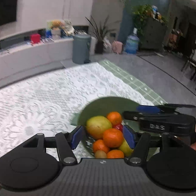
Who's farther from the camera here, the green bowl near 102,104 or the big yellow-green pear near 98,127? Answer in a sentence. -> The green bowl sits farther back.
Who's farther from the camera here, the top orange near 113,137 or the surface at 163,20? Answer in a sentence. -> The surface at 163,20 sits farther back.
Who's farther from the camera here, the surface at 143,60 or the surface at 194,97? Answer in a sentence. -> The surface at 143,60 sits farther back.
